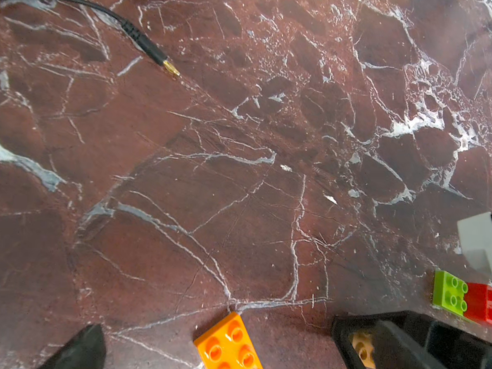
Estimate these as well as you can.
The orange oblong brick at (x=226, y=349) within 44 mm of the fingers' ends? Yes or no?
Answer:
no
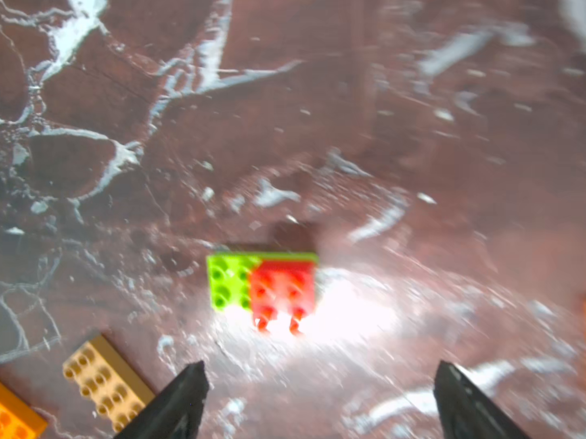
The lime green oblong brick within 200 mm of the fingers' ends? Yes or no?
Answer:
yes
